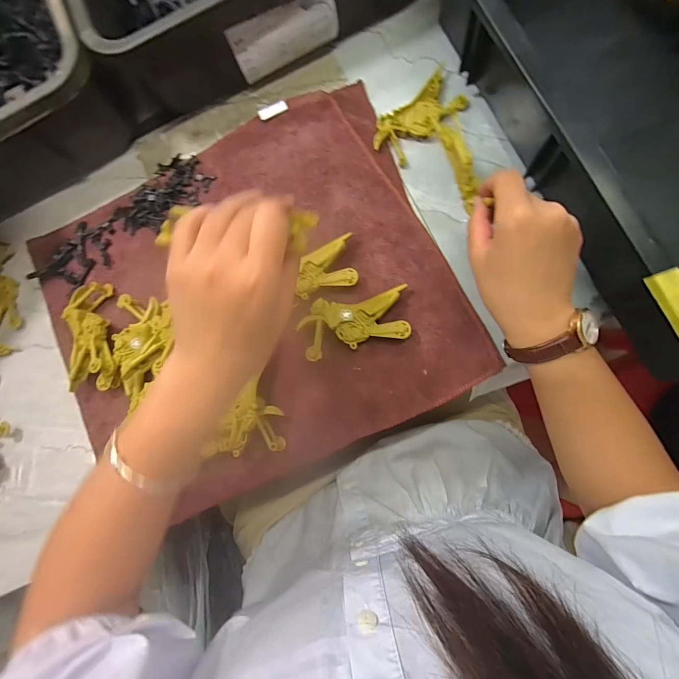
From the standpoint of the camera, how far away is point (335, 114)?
1.219ft

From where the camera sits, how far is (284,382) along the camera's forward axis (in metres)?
0.350

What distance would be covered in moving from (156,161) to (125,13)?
0.500ft

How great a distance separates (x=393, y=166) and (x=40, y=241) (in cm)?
38.9

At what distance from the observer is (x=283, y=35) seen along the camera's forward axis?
0.351 metres

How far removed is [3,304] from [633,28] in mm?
688

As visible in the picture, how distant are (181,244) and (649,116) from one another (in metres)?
0.417

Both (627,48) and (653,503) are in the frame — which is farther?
(627,48)

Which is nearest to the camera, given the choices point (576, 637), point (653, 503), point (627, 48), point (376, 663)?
point (576, 637)

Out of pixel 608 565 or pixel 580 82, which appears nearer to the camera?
pixel 608 565

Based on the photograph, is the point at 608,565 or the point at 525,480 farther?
the point at 525,480

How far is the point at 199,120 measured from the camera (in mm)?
404

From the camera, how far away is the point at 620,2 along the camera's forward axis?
0.333 m

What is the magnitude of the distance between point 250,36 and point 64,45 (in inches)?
6.18

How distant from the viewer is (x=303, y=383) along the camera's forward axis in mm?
350

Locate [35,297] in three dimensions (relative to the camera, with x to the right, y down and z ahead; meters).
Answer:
(-0.336, -0.046, 0.402)

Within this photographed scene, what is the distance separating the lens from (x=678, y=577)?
19.7 centimetres

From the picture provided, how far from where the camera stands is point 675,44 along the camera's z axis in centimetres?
31.7

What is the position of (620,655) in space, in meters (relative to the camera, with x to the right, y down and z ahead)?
(0.123, 0.138, 0.159)

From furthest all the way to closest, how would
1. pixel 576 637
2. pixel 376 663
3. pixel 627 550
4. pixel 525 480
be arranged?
pixel 525 480, pixel 627 550, pixel 376 663, pixel 576 637

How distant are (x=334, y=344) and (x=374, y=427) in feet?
0.282

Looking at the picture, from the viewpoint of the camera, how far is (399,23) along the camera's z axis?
38.1cm

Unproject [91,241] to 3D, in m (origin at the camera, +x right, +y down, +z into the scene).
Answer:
(-0.268, -0.106, 0.394)
